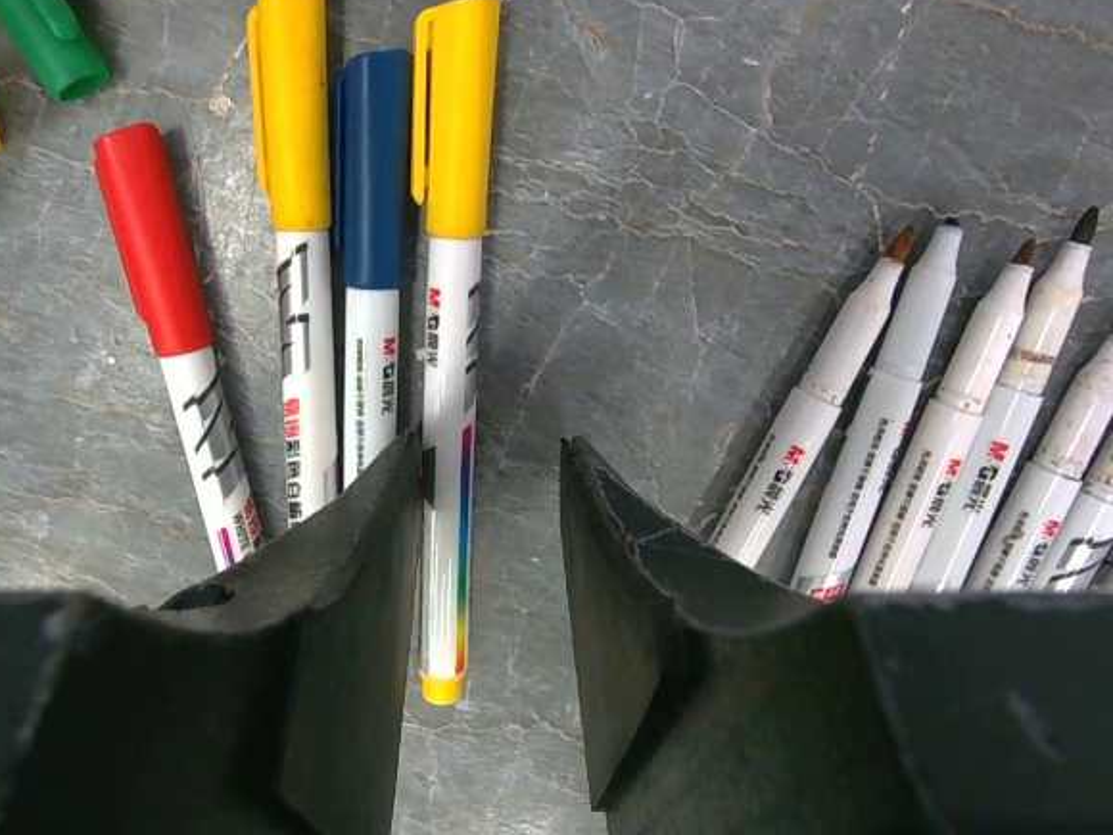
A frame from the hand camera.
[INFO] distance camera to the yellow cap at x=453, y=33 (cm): 12
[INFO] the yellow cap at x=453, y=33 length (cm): 4
